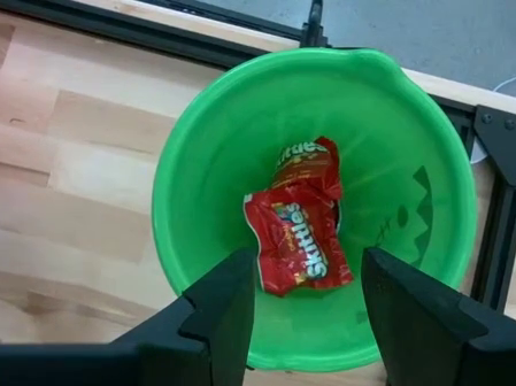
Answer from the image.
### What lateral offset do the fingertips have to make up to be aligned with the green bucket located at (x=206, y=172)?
left by 0.058 meters

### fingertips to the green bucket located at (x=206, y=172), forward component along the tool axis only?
0.128 meters

